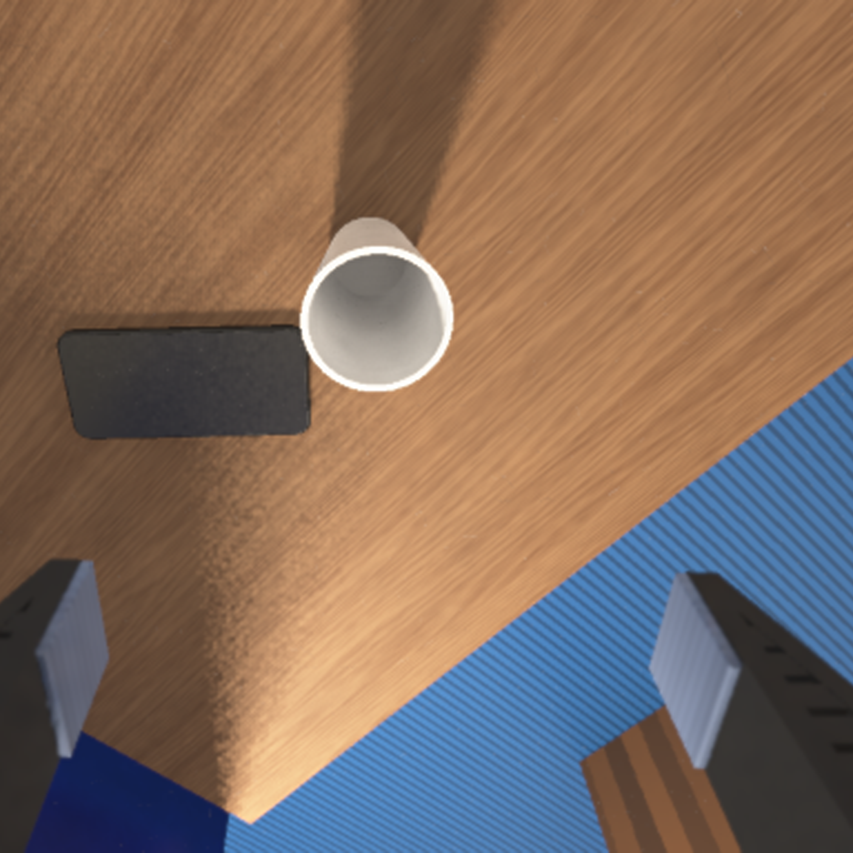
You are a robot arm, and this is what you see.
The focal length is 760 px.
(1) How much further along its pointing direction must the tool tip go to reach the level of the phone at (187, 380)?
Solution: 0.363 meters
